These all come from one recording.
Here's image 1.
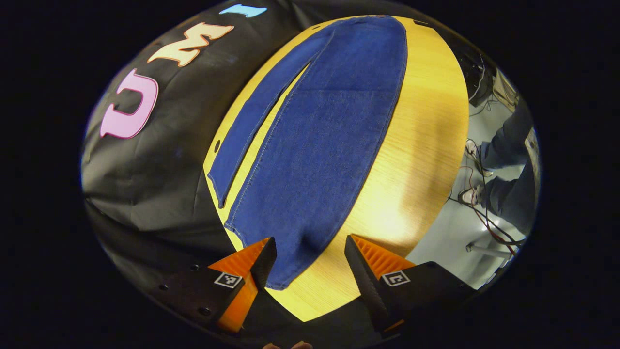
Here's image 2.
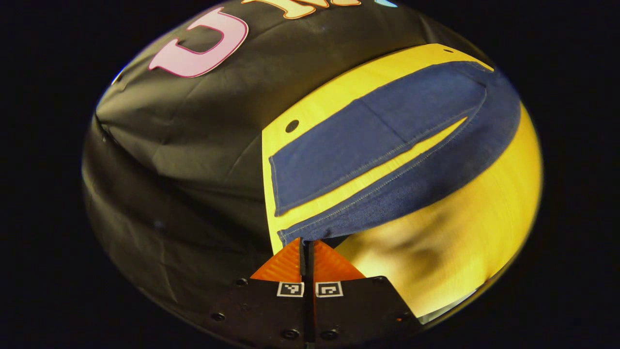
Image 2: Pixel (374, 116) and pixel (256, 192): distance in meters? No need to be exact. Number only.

0.72

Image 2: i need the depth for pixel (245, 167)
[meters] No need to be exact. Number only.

0.68

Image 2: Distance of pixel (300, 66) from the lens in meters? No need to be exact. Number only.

0.37

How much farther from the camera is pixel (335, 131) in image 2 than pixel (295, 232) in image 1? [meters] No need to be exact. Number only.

0.15

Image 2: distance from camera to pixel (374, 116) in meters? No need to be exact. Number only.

0.28

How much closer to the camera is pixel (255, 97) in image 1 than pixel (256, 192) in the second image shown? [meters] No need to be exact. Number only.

0.44

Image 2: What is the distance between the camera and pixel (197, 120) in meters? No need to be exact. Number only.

0.40

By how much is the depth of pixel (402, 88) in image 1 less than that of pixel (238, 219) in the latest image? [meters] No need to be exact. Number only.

0.55

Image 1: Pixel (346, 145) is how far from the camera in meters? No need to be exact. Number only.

0.16

